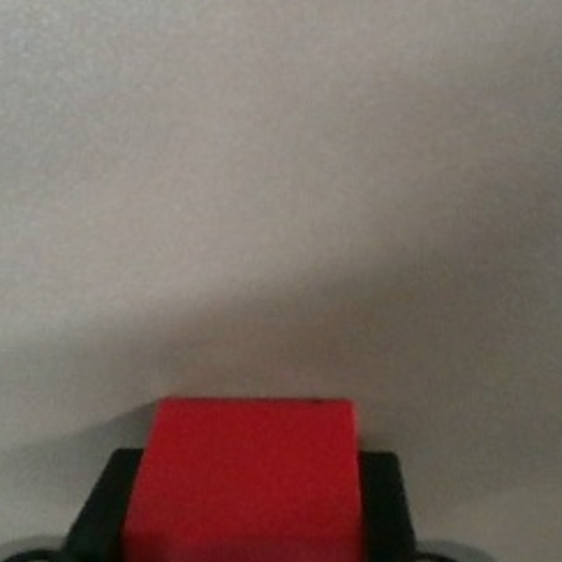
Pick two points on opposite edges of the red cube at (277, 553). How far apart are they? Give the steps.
Physical size ≈ 3.5 cm
Edges: (123, 553), (364, 553)
Size in pixels = 364 - 123 = 241 px
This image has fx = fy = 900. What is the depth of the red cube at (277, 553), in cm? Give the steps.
Distance = focal length * physical size / size in pixels = 900 * 3.5 / 241 = 13.1 cm
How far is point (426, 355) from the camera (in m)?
0.151
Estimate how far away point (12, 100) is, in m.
0.138
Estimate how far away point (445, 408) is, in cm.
15.5
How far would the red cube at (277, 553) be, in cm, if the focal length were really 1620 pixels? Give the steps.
Distance = focal length * physical size / size in pixels = 1620 * 3.5 / 241 = 23.5 cm
